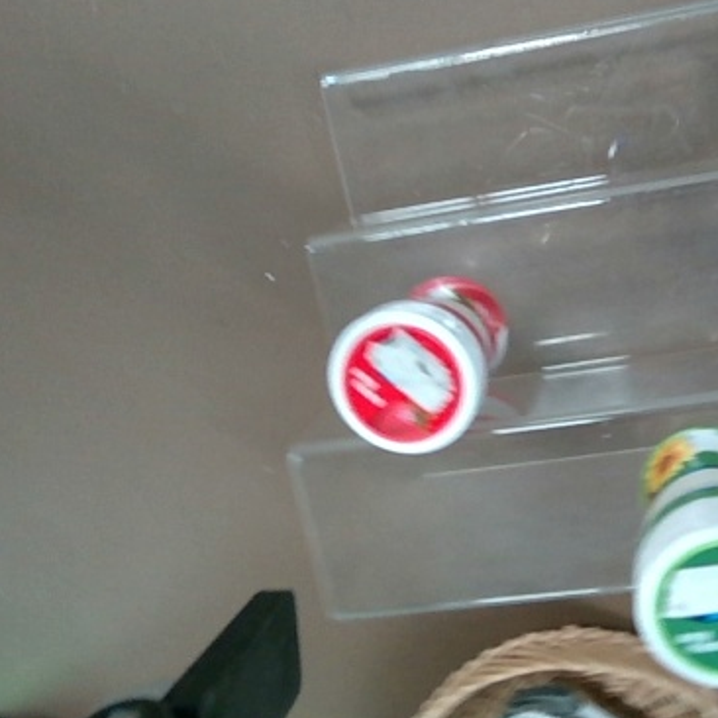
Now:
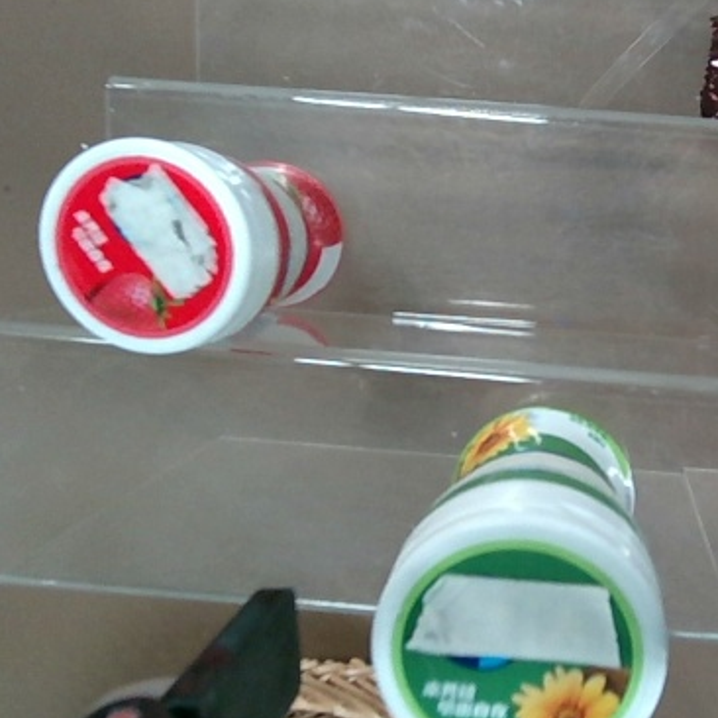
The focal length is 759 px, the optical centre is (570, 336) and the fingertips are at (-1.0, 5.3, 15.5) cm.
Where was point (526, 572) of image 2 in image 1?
out of view
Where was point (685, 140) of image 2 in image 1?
out of view
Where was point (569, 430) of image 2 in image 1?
out of view
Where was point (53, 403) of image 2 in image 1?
[352, 493]
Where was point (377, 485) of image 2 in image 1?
[583, 504]
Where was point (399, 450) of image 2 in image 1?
[593, 476]
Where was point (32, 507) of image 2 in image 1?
[354, 565]
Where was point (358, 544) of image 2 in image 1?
[578, 548]
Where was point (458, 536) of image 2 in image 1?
[679, 547]
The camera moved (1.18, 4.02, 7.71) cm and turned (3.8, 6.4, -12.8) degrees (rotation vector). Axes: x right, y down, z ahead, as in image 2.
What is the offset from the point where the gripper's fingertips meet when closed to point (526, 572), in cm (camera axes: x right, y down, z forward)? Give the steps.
Match in image 1: out of view, so can't triangulate
Estimated depth ≈ 13.4 cm
Right of the camera = (x − centre x) × depth / focal length = (526 − 570) × 13.4 / 759 = -0.8 cm
Down from the camera = (y − centre y) × depth / focal length = (572 − 336) × 13.4 / 759 = 4.2 cm
From the fingertips = (right, down, depth) − fingertips = (-0.8, 4.2, 13.4) − (-1.0, 5.3, 15.5) = (0.2, -1.1, -2.1) cm
Between the fingers? maybe
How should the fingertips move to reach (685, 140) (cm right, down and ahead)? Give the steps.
Match in image 1: out of view, so can't triangulate
Estimated depth ≈ 26.8 cm
Right of the camera = (x − centre x) × depth / focal length = (685 − 570) × 26.8 / 759 = 4.1 cm
Down from the camera = (y − centre y) × depth / focal length = (140 − 336) × 26.8 / 759 = -6.9 cm
From the fingertips = (right, down, depth) − fingertips = (4.1, -6.9, 26.8) − (-1.0, 5.3, 15.5) = (5.1, -12.2, 11.3) cm
Between the fingers? no
